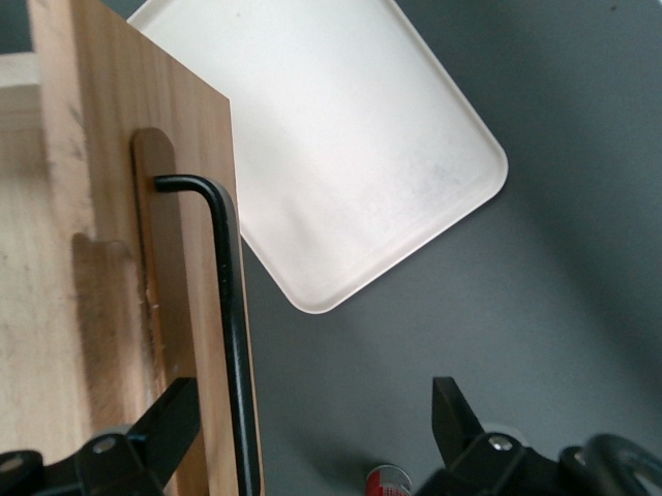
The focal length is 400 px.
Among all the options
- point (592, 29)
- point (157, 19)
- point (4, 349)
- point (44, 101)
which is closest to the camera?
point (44, 101)

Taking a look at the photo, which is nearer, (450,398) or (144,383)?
(450,398)

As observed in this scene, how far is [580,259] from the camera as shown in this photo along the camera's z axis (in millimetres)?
406

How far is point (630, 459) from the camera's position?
90mm

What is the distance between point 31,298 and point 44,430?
0.261 ft

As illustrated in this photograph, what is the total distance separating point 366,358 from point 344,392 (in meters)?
0.049

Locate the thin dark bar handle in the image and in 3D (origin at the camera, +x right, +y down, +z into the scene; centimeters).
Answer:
(231,332), at (-4.1, 3.3, 15.7)

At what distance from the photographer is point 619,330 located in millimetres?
409

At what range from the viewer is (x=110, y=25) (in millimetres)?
138

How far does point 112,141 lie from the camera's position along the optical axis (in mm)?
135

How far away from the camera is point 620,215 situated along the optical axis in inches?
15.60

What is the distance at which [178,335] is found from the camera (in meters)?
0.164

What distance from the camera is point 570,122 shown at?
392 millimetres

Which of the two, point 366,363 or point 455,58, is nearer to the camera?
point 455,58

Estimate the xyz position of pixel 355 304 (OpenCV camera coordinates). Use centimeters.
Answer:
(2.2, 6.2, 44.4)

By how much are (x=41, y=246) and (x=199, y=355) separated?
12.4cm

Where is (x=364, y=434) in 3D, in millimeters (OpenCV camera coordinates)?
(33, 216, 460)
